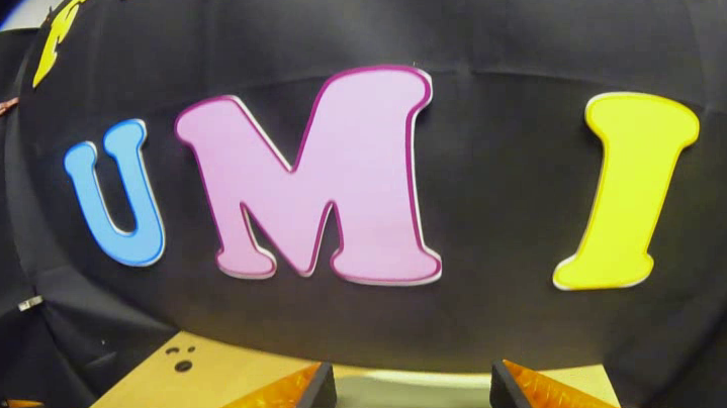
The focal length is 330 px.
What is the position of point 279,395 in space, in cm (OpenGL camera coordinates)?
(-3.6, -8.3, -10.4)

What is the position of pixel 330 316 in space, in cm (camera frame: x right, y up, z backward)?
(-5.5, -19.4, -47.2)

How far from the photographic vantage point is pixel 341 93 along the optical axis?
0.33 m

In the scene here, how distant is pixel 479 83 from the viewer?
28.7 cm

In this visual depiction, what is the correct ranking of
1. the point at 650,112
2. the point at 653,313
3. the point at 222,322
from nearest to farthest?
the point at 650,112 → the point at 653,313 → the point at 222,322

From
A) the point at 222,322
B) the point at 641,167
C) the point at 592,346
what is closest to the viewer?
the point at 641,167

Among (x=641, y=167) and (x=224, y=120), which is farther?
(x=224, y=120)

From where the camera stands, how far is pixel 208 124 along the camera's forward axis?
37.5cm

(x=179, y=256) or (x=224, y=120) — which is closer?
(x=224, y=120)

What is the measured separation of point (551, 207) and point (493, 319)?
20.3 centimetres

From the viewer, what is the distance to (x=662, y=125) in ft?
0.76

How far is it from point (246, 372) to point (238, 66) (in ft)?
2.10

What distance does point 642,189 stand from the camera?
268 millimetres

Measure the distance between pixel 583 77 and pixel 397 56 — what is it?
192 mm

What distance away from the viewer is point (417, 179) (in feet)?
1.12

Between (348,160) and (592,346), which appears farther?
(592,346)

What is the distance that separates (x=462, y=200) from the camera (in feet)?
1.11

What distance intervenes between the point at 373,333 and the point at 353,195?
0.26m

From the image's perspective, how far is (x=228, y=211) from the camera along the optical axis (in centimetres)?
42.0

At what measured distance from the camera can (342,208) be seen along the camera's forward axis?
0.38 metres

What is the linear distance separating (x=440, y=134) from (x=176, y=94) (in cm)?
35.6

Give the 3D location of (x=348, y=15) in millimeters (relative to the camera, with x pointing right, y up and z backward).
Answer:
(-24, 229, -295)

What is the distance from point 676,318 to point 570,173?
1.278ft
